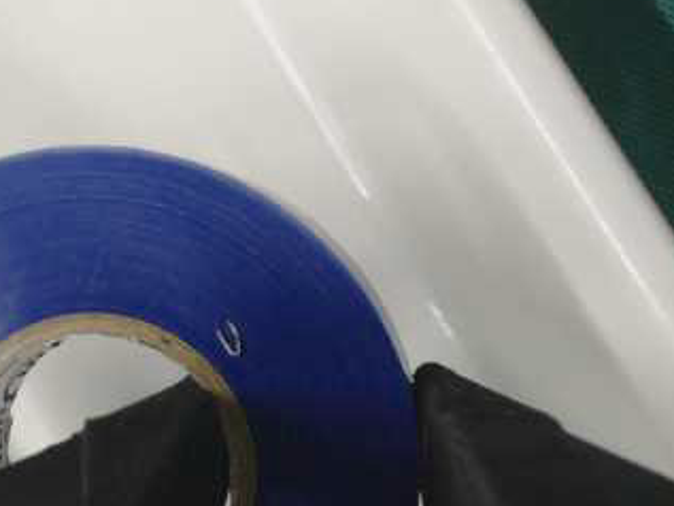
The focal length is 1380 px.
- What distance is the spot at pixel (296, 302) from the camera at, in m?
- 0.139 m.
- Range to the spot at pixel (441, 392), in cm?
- The depth is 13.9 cm.
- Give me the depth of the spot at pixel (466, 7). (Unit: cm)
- That's 19.5 cm.
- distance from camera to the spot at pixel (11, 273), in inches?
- Around 5.4 in.
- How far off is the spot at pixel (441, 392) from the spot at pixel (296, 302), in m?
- It comes to 0.017 m.
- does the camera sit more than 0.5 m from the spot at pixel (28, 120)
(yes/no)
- no
